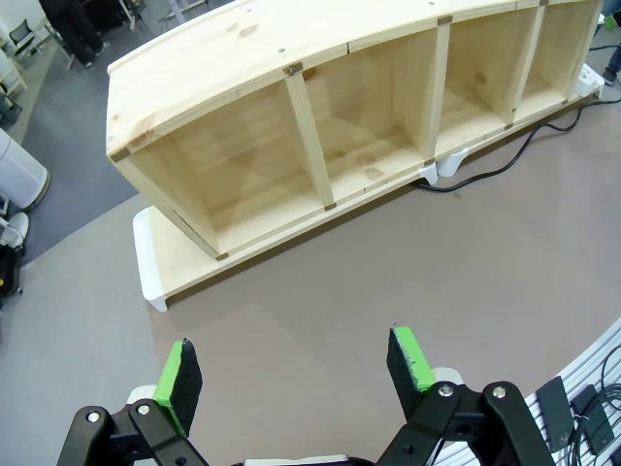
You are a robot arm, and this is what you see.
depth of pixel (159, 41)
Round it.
16 inches
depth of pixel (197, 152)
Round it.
23 inches
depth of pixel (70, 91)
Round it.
89 inches
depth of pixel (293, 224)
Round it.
22 inches
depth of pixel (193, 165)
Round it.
24 inches
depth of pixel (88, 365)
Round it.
46 inches
